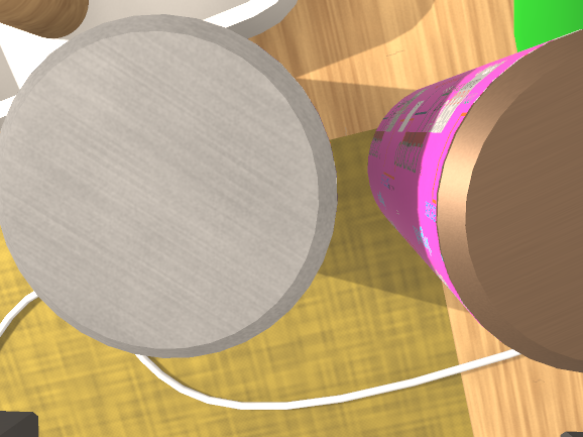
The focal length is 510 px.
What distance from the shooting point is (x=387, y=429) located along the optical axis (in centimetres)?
23.2

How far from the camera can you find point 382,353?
226 millimetres

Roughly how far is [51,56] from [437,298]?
175mm

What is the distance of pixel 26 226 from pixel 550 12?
0.188 metres

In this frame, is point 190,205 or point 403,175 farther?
point 403,175

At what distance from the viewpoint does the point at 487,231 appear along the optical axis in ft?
0.301

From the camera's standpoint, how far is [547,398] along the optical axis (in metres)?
0.227

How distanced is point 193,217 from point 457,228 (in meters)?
0.052

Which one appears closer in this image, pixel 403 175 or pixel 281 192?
pixel 281 192

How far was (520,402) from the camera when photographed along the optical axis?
22.8cm

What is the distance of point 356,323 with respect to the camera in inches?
8.80

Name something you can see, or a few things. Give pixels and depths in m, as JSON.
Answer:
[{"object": "can", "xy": [165, 186], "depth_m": 0.104}]

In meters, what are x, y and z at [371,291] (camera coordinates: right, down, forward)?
(0.035, 0.031, 0.221)

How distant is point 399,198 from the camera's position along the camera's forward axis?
0.135 m

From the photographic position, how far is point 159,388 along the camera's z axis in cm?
23.2

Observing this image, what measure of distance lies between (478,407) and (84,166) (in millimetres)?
201

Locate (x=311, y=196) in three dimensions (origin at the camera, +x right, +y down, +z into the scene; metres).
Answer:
(0.004, -0.005, 0.104)

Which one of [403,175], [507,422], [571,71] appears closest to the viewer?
[571,71]
